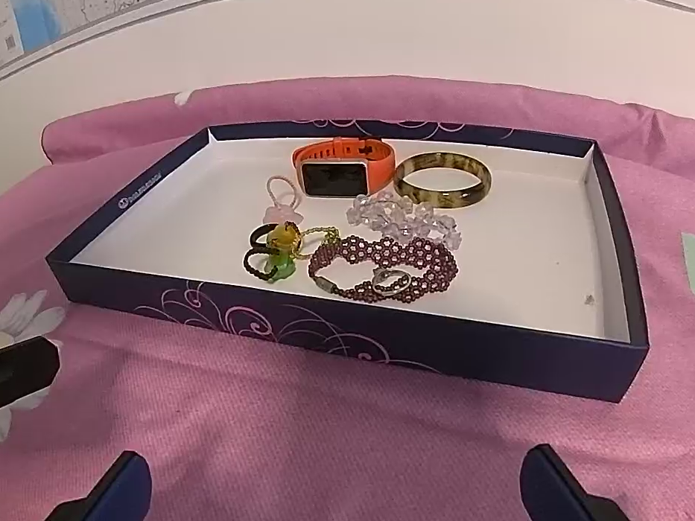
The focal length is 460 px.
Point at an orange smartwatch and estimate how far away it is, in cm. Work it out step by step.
Location: (337, 167)
Endpoints: (294, 167), (395, 167)
Size in pixels = 395 − 294 = 101 px
Actual size ≈ 6.2 cm
Distance from the camera = focal length × actual size ÷ size in pixels = 460 × 6.2 ÷ 101 = 28.2 cm
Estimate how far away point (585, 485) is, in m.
0.128
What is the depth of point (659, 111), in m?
0.259
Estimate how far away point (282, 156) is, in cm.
32.9
